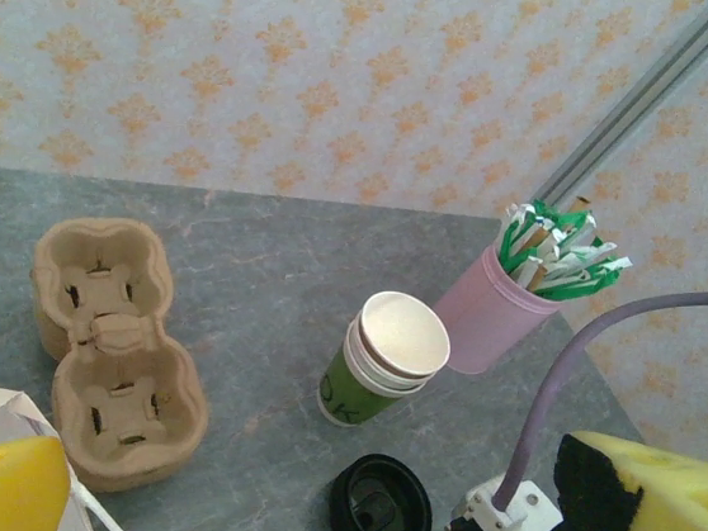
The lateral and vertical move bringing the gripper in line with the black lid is 7 centimeters to the right and 31 centimeters down.
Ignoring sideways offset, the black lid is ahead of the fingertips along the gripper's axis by 25 centimeters.
